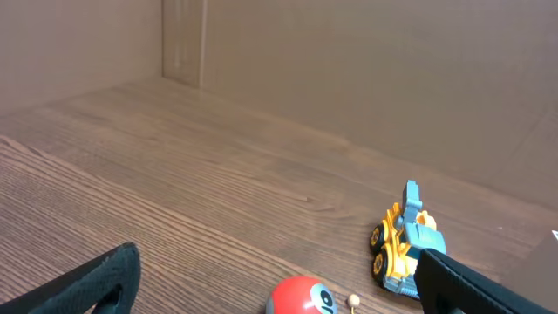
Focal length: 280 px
The red ball at (302, 296) lies roughly 140 mm from the fingertips.
